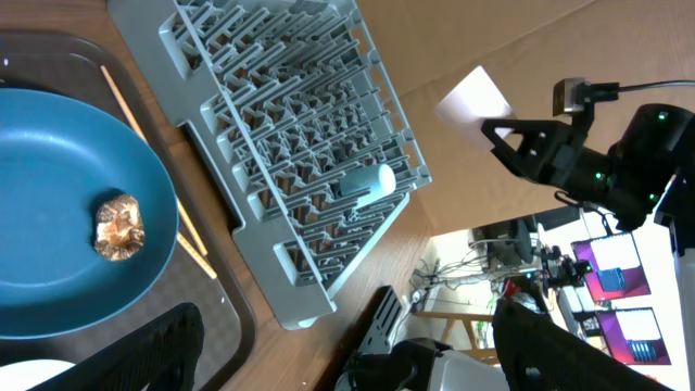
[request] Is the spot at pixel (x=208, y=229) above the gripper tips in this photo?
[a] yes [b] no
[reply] [a] yes
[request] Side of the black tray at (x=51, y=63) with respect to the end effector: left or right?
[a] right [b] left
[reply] [b] left
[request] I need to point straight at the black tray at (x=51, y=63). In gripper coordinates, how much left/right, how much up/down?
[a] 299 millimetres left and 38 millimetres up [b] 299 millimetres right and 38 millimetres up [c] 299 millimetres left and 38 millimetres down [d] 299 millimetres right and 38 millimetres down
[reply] [a] 299 millimetres left and 38 millimetres up
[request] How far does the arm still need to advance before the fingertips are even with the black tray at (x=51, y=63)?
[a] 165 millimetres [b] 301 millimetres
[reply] [b] 301 millimetres
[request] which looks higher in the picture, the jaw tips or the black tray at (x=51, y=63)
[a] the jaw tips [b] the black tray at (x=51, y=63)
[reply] [b] the black tray at (x=51, y=63)
